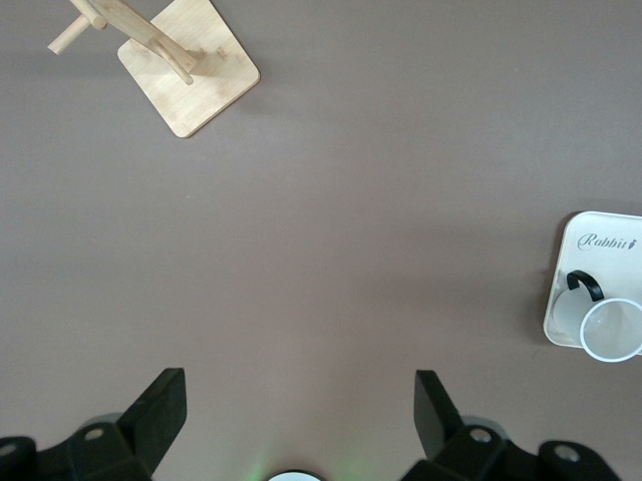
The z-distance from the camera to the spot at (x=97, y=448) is 9.9 cm.
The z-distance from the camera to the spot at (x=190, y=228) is 63.8 cm.
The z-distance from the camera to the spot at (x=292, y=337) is 66.1 cm.
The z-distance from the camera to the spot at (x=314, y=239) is 63.0 cm.
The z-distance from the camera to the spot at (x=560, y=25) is 55.6 cm.
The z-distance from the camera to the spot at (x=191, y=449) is 71.1 cm.
